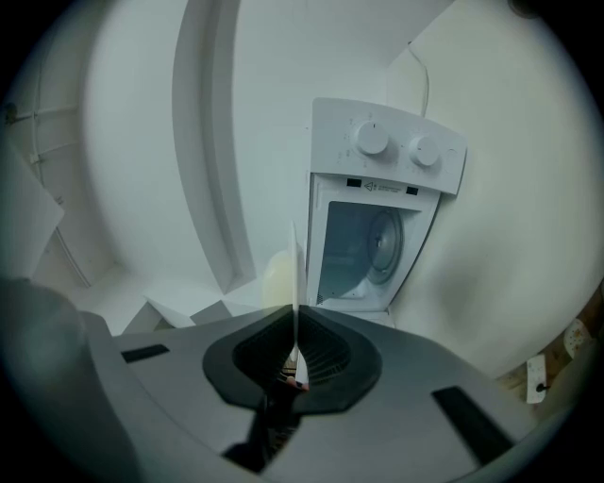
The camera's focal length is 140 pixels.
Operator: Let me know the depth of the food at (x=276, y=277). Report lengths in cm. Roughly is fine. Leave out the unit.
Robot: 15
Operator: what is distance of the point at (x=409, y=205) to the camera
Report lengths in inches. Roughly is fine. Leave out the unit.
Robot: 8
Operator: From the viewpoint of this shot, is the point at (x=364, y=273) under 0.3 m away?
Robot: no
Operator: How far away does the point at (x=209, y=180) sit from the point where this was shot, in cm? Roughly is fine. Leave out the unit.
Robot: 56
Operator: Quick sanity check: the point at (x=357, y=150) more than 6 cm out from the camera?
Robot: yes
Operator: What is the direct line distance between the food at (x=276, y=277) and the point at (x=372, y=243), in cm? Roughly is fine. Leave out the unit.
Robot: 37
